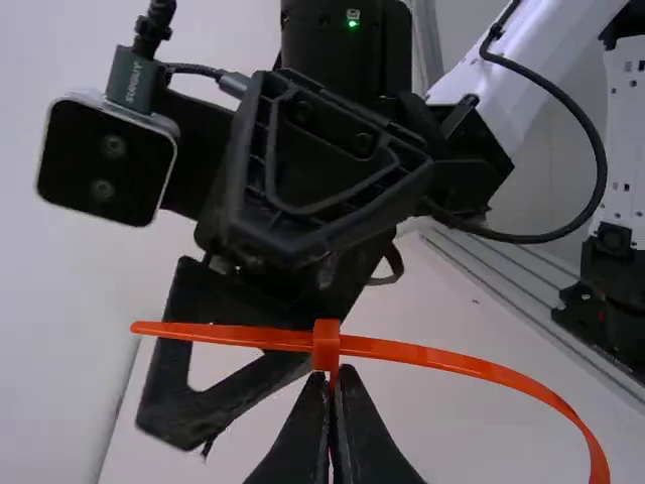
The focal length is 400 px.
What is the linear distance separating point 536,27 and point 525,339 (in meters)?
0.452

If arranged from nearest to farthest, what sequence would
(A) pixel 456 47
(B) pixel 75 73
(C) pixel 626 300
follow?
(C) pixel 626 300 → (B) pixel 75 73 → (A) pixel 456 47

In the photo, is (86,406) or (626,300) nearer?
(626,300)

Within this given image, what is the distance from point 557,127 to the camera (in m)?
0.901

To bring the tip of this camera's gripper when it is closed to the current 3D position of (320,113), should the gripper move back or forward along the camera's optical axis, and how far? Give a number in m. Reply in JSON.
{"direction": "forward", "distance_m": 0.035}

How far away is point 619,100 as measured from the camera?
343 mm

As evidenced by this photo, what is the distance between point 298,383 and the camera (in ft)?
2.031

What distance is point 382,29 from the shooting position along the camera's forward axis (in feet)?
0.694

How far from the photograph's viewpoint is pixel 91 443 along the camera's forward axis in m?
0.598

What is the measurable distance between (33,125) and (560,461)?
0.948m

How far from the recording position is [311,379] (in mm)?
84

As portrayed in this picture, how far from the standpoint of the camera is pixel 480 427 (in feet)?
1.547

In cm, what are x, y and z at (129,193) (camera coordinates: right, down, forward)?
(-7.9, -2.1, 15.4)

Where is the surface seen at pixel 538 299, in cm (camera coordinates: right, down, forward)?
(31.8, 8.3, 60.0)

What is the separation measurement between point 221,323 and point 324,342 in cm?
7.9

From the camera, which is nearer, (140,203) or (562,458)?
(140,203)

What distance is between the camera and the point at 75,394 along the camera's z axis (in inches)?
24.02

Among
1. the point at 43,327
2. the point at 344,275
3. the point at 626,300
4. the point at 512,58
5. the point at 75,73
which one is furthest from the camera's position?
the point at 75,73

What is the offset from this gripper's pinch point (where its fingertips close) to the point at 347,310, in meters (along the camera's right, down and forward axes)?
(0.006, -0.009, 0.063)

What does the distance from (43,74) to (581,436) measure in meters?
0.965

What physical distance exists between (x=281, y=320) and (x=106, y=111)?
0.099 meters

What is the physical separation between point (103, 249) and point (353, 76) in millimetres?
787

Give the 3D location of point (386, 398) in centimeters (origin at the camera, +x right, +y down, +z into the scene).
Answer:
(7.7, 21.3, 54.7)

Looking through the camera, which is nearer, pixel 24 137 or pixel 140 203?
pixel 140 203

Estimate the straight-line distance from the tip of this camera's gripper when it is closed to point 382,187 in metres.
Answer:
0.055

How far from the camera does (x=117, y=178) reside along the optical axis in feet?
0.493

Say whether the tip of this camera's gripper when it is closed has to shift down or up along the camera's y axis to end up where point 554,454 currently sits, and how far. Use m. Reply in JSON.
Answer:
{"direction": "down", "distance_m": 0.190}
